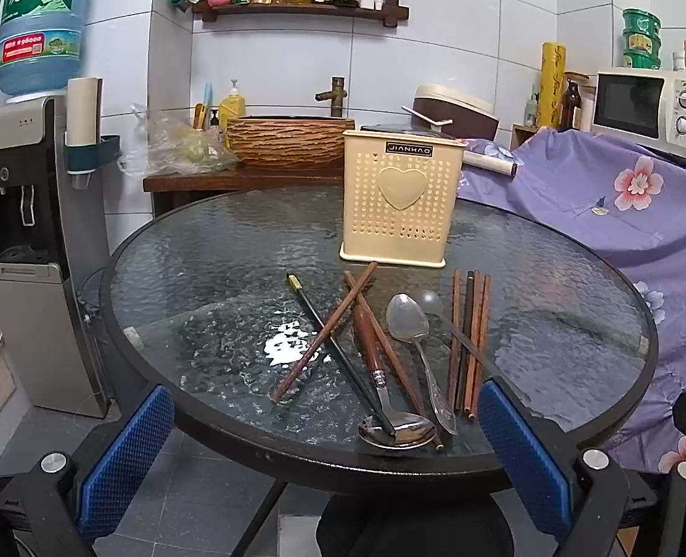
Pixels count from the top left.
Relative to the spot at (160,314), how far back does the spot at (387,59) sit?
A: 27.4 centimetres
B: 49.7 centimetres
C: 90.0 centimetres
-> C
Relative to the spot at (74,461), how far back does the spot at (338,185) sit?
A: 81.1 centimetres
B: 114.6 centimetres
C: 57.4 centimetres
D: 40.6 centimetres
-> A
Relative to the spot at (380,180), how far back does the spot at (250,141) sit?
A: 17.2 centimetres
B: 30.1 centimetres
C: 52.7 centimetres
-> C
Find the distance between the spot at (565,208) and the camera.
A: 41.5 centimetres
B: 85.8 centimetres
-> B
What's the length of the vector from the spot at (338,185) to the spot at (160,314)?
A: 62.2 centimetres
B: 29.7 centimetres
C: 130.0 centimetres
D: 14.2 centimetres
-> A
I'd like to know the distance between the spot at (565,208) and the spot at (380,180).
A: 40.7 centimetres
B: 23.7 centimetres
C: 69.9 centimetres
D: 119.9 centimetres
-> C
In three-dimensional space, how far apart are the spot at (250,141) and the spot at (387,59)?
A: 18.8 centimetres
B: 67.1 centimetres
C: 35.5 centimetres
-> B
